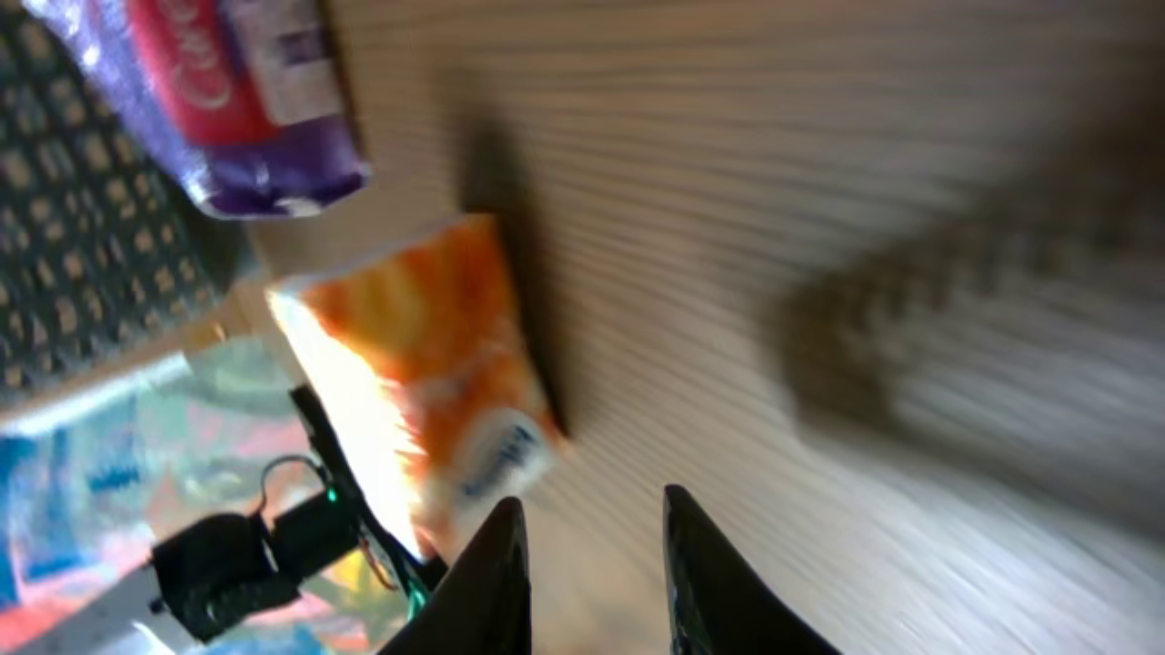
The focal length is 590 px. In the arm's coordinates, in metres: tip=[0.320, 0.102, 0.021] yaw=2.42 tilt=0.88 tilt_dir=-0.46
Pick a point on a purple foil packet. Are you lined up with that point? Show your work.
Purple foil packet: at (212, 70)
Going straight down, the gripper lands at: (715, 438)
Error right in the image ≈ -0.159 m
Error up in the image ≈ 0.044 m
Image right, in the arm's axes = (cos(yaw), sin(yaw)) = (cos(2.42), sin(2.42)) = (-0.751, 0.661)
Image up, in the arm's axes = (-sin(yaw), cos(yaw)) = (-0.661, -0.751)
Move = error right × image right + error up × image up = -0.159 × (-0.751, 0.661) + 0.044 × (-0.661, -0.751) = (0.090, -0.138) m
Target = tip + move = (0.320, 0.102) + (0.090, -0.138) = (0.410, -0.036) m
Distance to move = √(0.090² + (-0.138)²) = 0.165 m
Lined up (within 0.02 m)? 0.165 ≥ 0.02, so no
